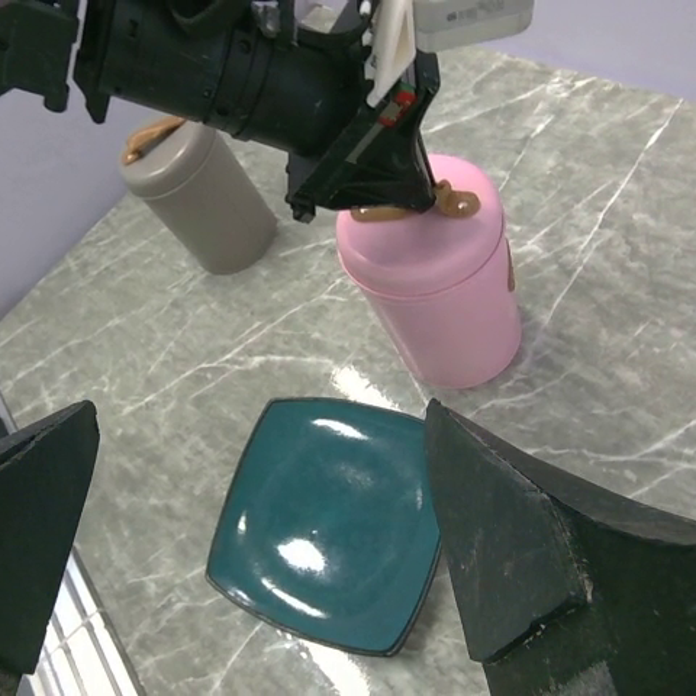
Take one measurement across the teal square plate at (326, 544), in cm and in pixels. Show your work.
Real span ≈ 18.4 cm
Edge pixels: (300, 636), (366, 406)
Span in pixels = √((366 - 300)² + (636 - 406)²) = 239 px
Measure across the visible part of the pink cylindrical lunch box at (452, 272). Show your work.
Real span ≈ 9.9 cm
Edge pixels: (380, 318), (507, 239)
Span in pixels = √((507 - 380)² + (318 - 239)²) = 150 px
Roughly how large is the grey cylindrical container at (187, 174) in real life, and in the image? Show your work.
Real span ≈ 17.1 cm
Edge pixels: (154, 139), (262, 254)
Span in pixels = √((262 - 154)² + (254 - 139)²) = 158 px
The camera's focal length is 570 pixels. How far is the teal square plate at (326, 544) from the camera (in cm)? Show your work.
Distance = focal length × real span / span in pixels = 570 × 18.4 / 239 = 43.9 cm
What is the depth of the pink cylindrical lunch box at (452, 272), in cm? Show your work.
Distance = focal length × real span / span in pixels = 570 × 9.9 / 150 = 37.6 cm
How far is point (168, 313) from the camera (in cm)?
67.2
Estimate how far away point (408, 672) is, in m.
0.397
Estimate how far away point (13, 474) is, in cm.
10.4
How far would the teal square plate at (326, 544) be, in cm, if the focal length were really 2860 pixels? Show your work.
Distance = focal length × real span / span in pixels = 2860 × 18.4 / 239 = 220.2 cm
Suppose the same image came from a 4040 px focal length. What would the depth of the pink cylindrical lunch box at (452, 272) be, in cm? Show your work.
Distance = focal length × real span / span in pixels = 4040 × 9.9 / 150 = 266.6 cm
